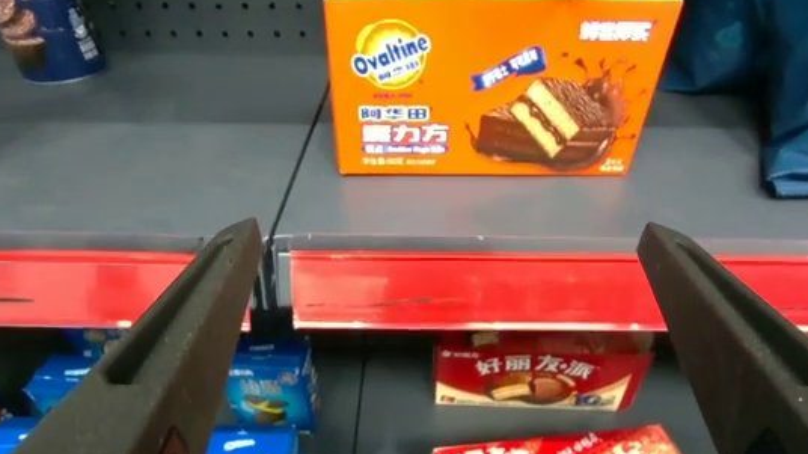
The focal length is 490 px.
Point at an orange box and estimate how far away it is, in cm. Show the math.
Position in the image: (496, 73)
Endpoints: (330, 77), (658, 77)
Apparent span = 658 − 330 = 328 px
True span ≈ 18.3 cm
Distance = focal length × true span / apparent span = 490 × 18.3 / 328 = 27.3 cm
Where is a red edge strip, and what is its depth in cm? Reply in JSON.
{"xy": [362, 290], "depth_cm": 26.3}
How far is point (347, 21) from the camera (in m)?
0.243
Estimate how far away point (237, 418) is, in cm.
59.4
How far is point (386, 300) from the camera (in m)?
0.265
